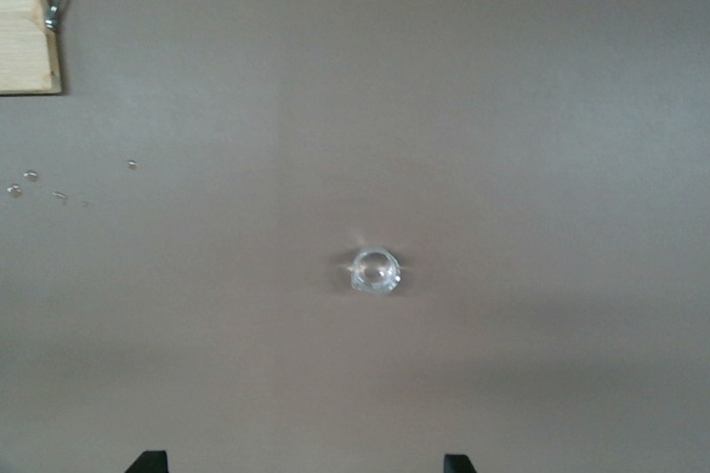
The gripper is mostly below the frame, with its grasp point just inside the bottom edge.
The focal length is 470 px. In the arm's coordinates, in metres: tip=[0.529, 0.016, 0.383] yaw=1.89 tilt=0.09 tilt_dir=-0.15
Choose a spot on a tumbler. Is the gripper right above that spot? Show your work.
Tumbler: at (374, 273)
Going straight down, the gripper lands at: (341, 278)
Gap right in the picture ≈ 0.038 m
Gap up in the picture ≈ 0.006 m
Picture right, in the arm's axes = (cos(yaw), sin(yaw)) = (cos(1.89), sin(1.89)) = (-0.314, 0.949)
Picture up, in the arm's axes = (-sin(yaw), cos(yaw)) = (-0.949, -0.314)
Move = gap right * picture right + gap up * picture up = 0.038 * (-0.314, 0.949) + 0.006 * (-0.949, -0.314) = (-0.018, 0.034) m
Goal = tip + move = (0.529, 0.016) + (-0.018, 0.034) = (0.511, 0.050) m
Distance to move = sqrt((-0.018)^2 + 0.034^2) = 0.038 m
Lined up (within 0.02 m)? 0.038 >= 0.02, so no
